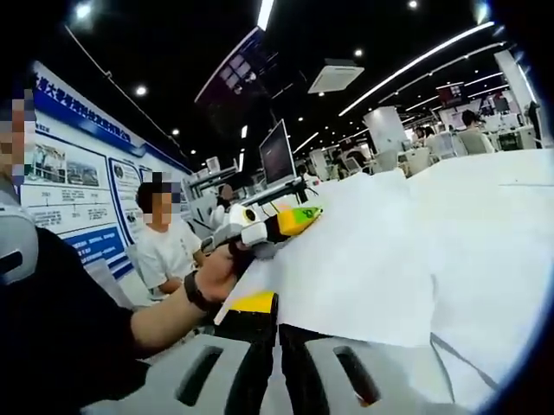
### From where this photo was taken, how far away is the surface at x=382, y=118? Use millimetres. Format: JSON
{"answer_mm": 4713}

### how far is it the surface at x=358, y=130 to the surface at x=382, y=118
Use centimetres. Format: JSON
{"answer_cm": 97.1}

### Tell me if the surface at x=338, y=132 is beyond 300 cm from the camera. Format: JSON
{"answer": true}

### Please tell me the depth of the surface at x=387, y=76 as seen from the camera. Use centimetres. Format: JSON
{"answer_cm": 279.7}

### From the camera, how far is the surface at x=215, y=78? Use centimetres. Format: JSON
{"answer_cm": 70.8}

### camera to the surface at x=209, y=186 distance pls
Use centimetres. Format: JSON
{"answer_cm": 541.8}

